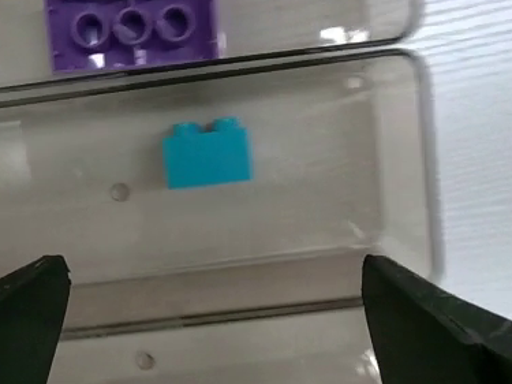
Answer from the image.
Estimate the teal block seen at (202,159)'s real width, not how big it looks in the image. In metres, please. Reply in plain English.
A gripper closing on the teal block seen at (202,159) needs an opening of about 0.021 m.
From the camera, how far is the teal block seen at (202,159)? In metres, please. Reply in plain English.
The estimated depth of the teal block seen at (202,159) from the camera is 0.195 m.
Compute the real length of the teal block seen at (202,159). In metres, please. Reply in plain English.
The maximum extent of the teal block seen at (202,159) is roughly 0.031 m.
